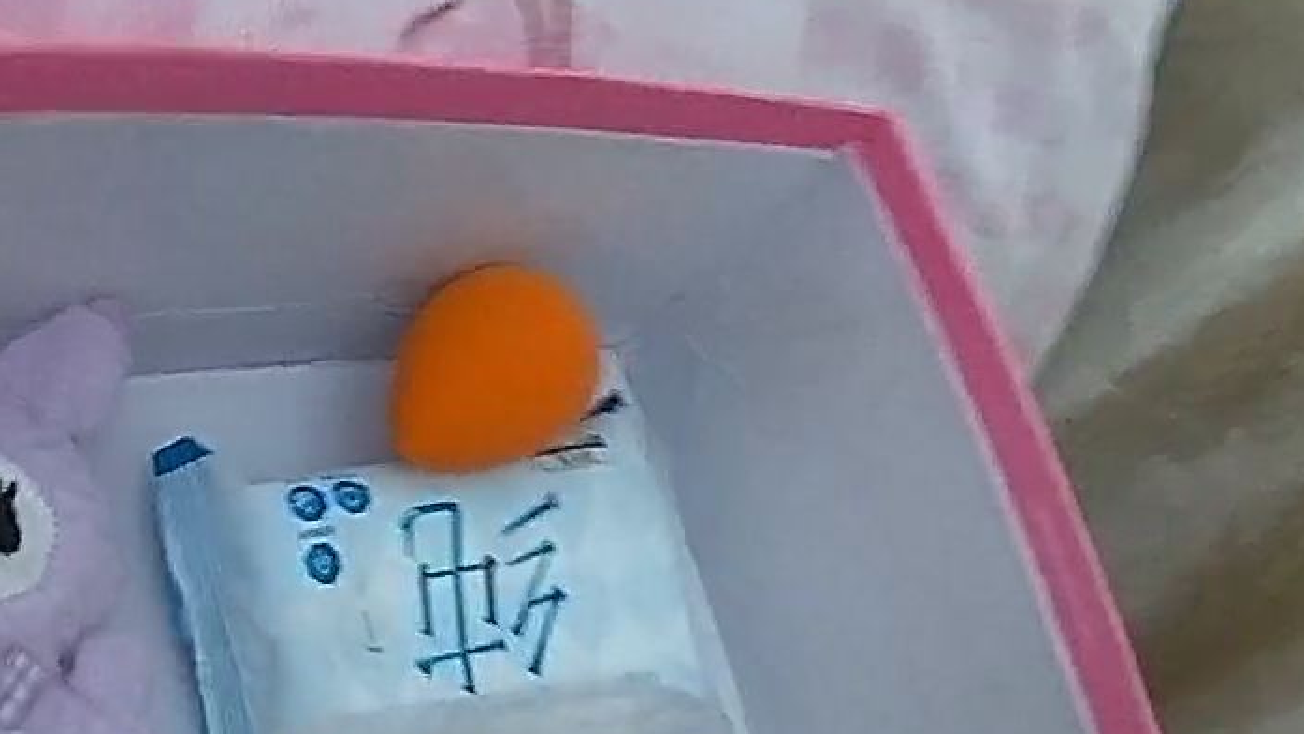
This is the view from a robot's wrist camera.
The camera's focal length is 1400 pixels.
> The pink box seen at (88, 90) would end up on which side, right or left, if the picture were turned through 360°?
left
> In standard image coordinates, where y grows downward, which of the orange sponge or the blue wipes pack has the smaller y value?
the orange sponge
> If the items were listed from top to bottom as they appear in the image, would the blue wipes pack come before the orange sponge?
no
